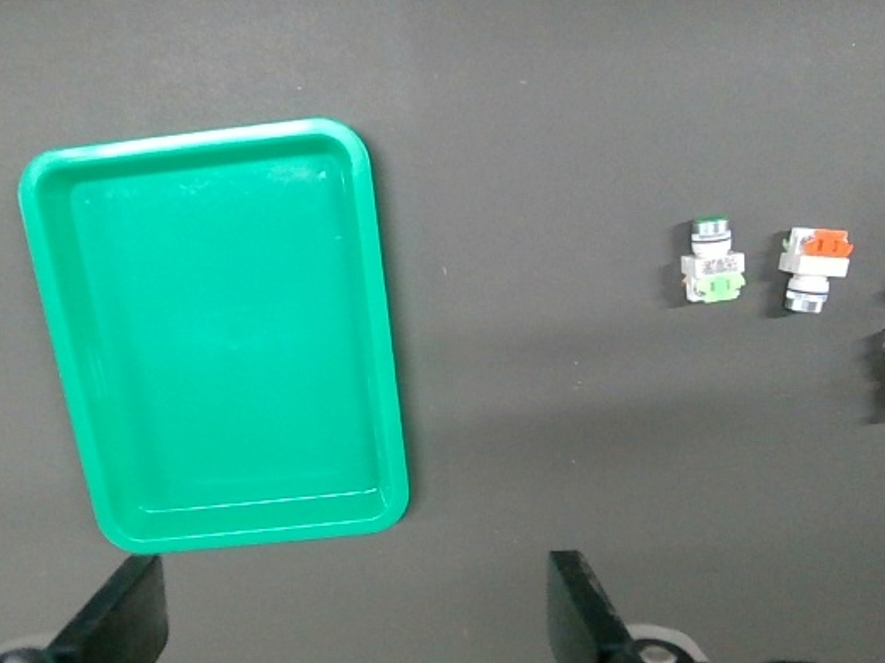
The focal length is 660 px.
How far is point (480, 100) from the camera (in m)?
0.492
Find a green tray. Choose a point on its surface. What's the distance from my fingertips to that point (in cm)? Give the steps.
Where the fingertips would meet: pixel (358, 596), depth ≈ 16.4 cm
Green tray: pixel (43, 273), depth ≈ 49.7 cm
Ahead = object depth − fingertip depth = 49.7 − 16.4 = 33.3 cm
Right of the fingertips ≈ -26.1 cm
Down from the fingertips ≈ -11.9 cm
Straight-line distance = √(ahead² + right² + down²) = √(33.3² + (-26.1)² + (-11.9)²) = 44.0 cm
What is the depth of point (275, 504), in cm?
56.8
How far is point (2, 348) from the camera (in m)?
0.542
